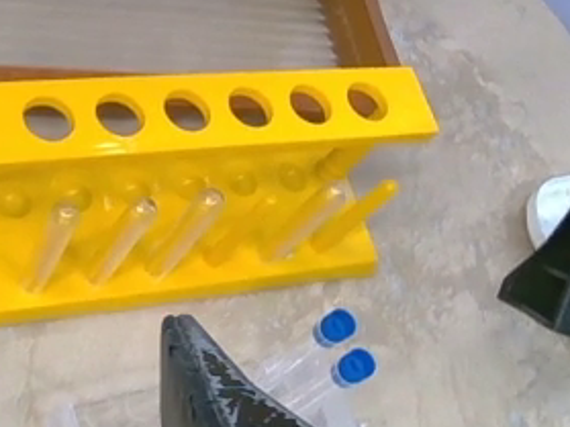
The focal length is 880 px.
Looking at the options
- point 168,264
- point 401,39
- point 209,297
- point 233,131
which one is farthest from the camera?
point 401,39

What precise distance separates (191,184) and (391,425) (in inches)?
6.62

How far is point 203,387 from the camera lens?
0.354ft

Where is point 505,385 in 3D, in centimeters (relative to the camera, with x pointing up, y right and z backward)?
(-9.3, 11.6, -51.4)

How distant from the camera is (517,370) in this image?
1.717ft

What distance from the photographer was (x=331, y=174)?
17.89 inches

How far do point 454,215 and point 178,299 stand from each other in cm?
19.4

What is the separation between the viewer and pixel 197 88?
396mm

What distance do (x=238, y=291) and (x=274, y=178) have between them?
0.069 metres

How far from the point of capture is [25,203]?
15.98 inches

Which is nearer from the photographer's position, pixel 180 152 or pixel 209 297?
pixel 180 152

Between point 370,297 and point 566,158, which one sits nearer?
point 370,297

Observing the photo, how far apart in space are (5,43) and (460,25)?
32.9cm

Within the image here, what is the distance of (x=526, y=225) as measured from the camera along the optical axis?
0.580 metres

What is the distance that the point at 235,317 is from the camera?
0.456 m

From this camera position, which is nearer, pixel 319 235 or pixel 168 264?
pixel 168 264

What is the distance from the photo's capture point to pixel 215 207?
39.8 centimetres

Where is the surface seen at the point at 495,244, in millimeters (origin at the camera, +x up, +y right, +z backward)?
(-18, 121, -560)

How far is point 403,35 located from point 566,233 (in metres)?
0.226

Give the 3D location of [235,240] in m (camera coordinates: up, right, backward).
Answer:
(-0.013, -0.026, -0.451)

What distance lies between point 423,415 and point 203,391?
0.392 m

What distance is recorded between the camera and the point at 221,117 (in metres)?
0.392

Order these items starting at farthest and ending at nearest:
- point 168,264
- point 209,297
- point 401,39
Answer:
point 401,39 → point 209,297 → point 168,264
